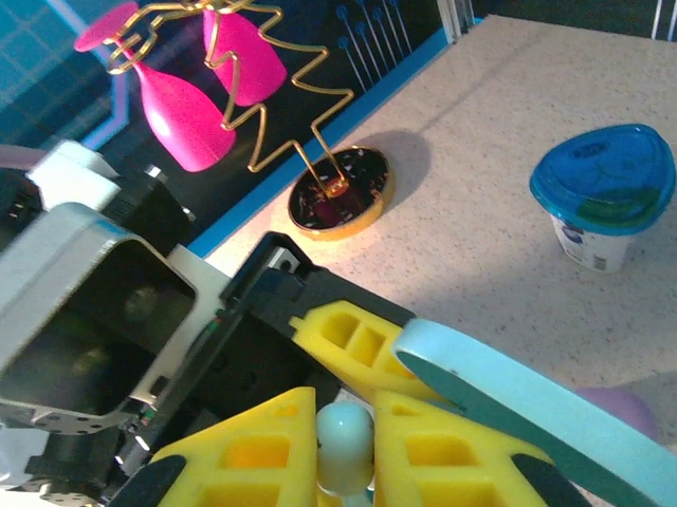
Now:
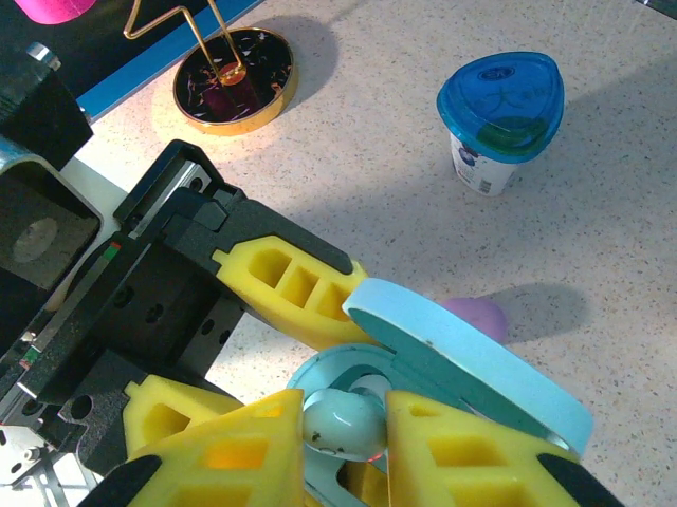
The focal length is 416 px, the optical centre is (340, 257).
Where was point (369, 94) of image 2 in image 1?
[464, 187]
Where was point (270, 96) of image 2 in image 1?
[370, 201]
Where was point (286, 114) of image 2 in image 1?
[386, 215]
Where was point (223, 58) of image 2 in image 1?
[328, 175]
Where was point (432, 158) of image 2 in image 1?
[535, 241]
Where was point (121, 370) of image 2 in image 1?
moved
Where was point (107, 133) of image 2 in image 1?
[236, 248]
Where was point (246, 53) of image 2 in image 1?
[348, 168]
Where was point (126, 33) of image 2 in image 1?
[250, 167]
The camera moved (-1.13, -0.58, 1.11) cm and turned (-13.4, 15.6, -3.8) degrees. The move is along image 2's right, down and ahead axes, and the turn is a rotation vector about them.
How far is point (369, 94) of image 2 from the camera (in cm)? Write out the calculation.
Match in image 1: (464, 187)
Lens distortion: small
Corrected for the turn = (464, 187) rotated by (13.4, -15.6, 3.8) degrees = (359, 91)
Disparity in x = 359 - 369 = -10 px
Pixels from centre = 359 - 340 = 19 px
Depth = (focal length × move right - pixels from centre × move ahead) / disparity = (416 × (-1.13) - 19 × 1.11) / (-10) = (-470.08 - 21.09) / (-10) = -491.17 / (-10) = 49.1 cm
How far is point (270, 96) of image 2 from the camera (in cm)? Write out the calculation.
Match in image 1: (370, 201)
Lens distortion: small
Corrected for the turn = (370, 201) rotated by (13.4, -15.6, 3.8) degrees = (261, 93)
Disparity in x = 261 - 270 = -9 px, too small to triangulate
Estimated depth ≈ 47.8 cm
